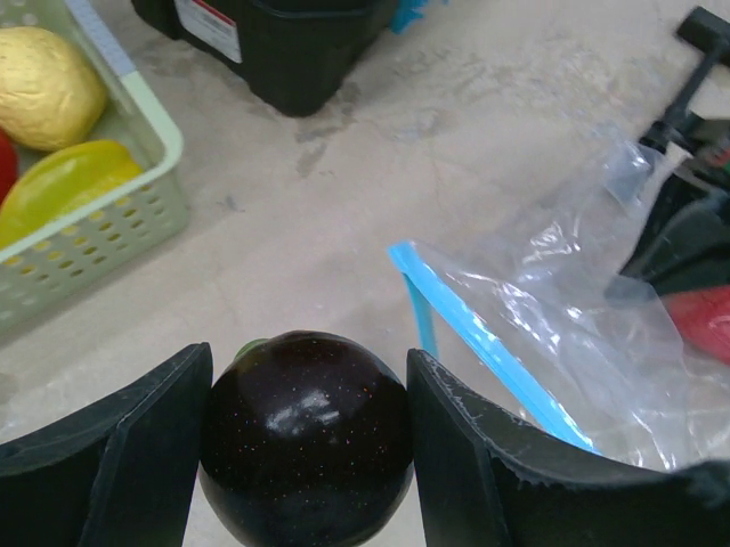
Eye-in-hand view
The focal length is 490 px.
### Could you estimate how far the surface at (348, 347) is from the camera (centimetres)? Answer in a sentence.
It's 13.4 cm away.

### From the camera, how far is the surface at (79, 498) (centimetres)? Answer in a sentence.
It's about 6.6 cm away.

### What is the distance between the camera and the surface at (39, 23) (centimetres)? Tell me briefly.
Maybe 33.7 cm.

